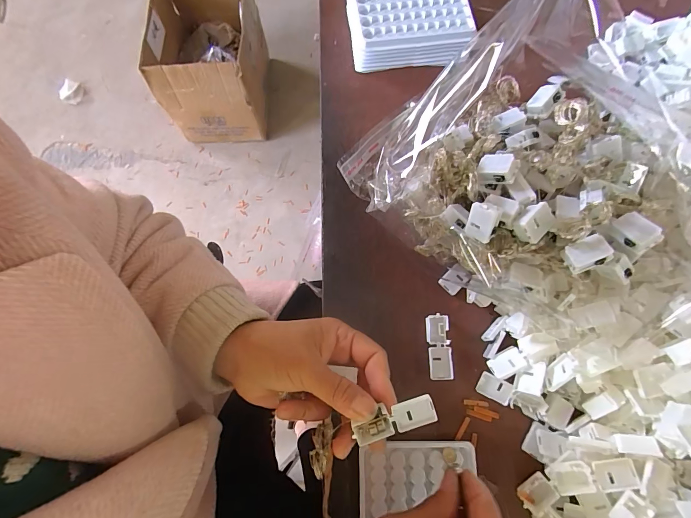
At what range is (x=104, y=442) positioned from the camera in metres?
0.19

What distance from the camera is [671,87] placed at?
0.34 metres

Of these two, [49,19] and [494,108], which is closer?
[494,108]

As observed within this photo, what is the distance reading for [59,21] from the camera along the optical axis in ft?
4.44

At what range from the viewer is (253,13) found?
1.07 m

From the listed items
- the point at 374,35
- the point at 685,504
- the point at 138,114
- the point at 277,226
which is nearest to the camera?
the point at 685,504

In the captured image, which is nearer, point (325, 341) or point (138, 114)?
point (325, 341)

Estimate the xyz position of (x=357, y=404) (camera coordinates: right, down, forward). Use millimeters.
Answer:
(8, 96, 220)

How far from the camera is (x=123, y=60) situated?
1338mm

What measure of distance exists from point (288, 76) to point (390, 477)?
1.34m

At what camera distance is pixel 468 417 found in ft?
0.95

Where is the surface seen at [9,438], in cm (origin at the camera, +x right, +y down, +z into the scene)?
(-15.6, 8.3, 15.5)

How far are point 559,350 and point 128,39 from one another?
1780mm

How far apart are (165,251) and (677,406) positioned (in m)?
0.40

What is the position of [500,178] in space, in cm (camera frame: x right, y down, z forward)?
(11.6, -6.0, 25.0)

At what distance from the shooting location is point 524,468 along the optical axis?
0.911ft

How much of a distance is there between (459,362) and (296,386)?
154 millimetres

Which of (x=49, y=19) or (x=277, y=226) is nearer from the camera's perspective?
(x=277, y=226)

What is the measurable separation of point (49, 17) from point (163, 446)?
1933 millimetres

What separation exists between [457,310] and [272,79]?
4.135 ft

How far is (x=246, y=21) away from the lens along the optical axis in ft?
3.26

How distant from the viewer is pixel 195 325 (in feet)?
0.86

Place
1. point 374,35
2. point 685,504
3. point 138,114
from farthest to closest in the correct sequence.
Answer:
point 138,114, point 374,35, point 685,504
